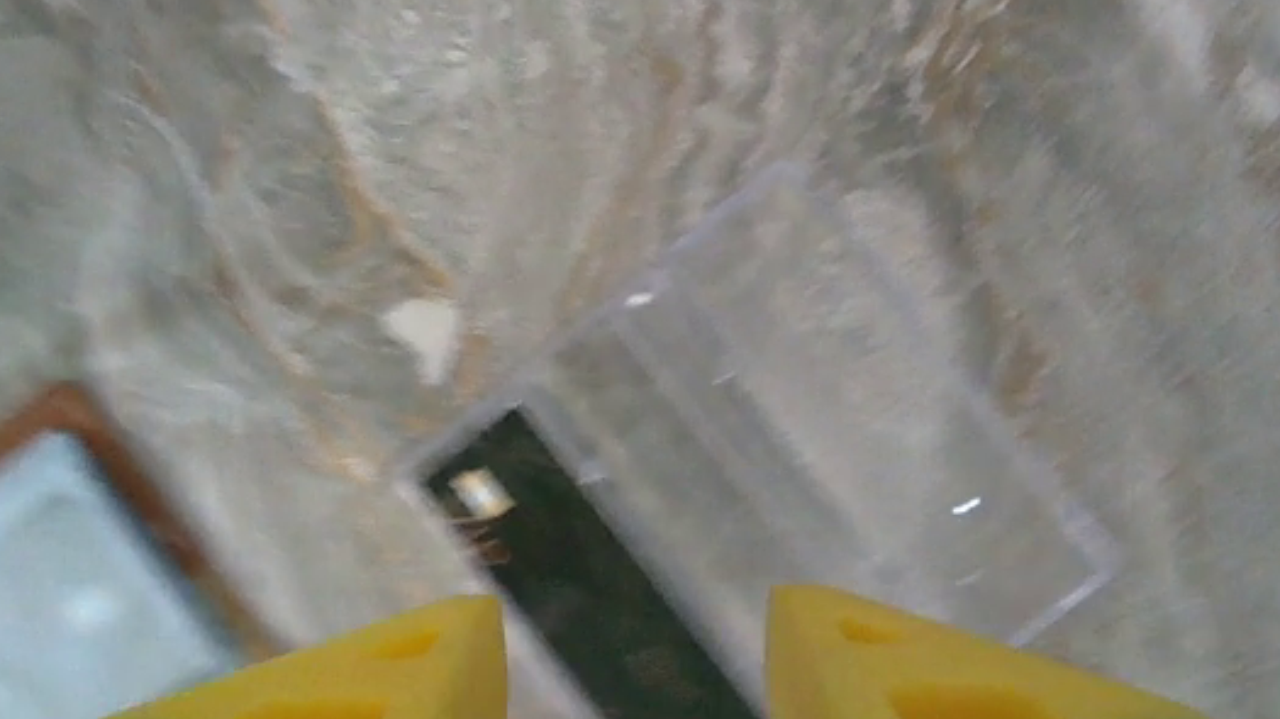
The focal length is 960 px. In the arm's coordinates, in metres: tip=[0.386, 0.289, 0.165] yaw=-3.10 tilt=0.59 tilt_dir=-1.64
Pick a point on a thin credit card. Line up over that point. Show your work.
Thin credit card: at (530, 522)
Going straight down, the gripper lands at: (597, 518)
Gap right in the picture ≈ -0.014 m
Gap up in the picture ≈ -0.001 m
Picture right, in the arm's axes = (cos(yaw), sin(yaw)) = (cos(-3.10), sin(-3.10)) = (-0.999, -0.042)
Picture up, in the arm's axes = (-sin(yaw), cos(yaw)) = (0.042, -0.999)
Move = gap right * picture right + gap up * picture up = -0.014 * (-0.999, -0.042) + (-0.001) * (0.042, -0.999) = (0.014, 0.002) m
Goal = tip + move = (0.386, 0.289) + (0.014, 0.002) = (0.400, 0.291) m
Length of the move = sqrt(0.014^2 + 0.002^2) = 0.014 m
Lined up before moving (within 0.02 m)? 0.014 < 0.02, so yes
